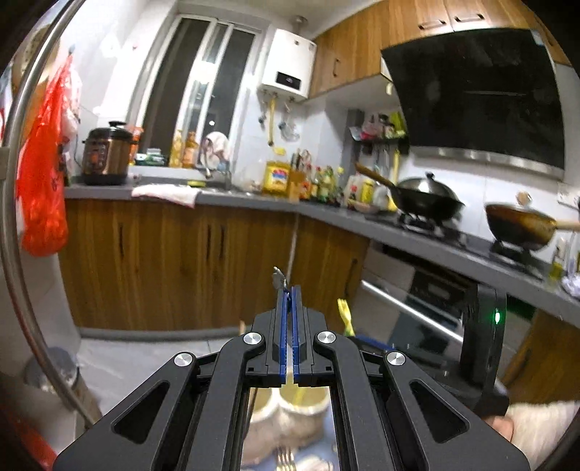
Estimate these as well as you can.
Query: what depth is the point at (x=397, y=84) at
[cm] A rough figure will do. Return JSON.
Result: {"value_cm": 84}
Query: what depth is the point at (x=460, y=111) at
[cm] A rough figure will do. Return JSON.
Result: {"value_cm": 65}
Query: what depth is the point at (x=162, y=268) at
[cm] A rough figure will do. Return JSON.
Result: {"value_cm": 87}
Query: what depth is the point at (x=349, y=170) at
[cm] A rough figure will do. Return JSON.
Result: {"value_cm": 148}
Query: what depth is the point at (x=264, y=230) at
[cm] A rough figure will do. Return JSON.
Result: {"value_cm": 107}
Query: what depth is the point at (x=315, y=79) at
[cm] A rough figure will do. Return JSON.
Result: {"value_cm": 128}
